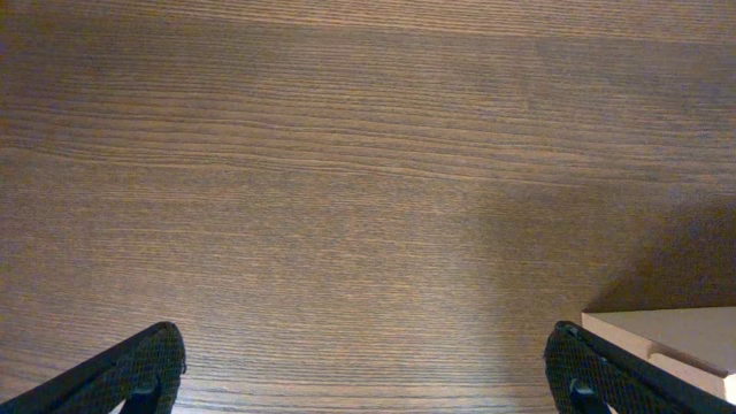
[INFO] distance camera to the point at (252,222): 25cm
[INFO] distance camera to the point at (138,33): 26cm
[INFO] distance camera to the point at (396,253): 25cm
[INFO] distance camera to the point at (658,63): 26cm
